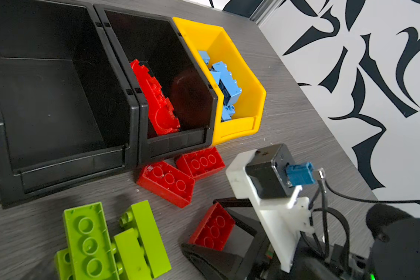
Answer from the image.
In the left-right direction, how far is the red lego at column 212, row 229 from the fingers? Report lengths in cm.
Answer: Right: 4.9 cm
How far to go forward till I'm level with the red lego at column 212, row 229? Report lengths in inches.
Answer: Roughly 6.1 in
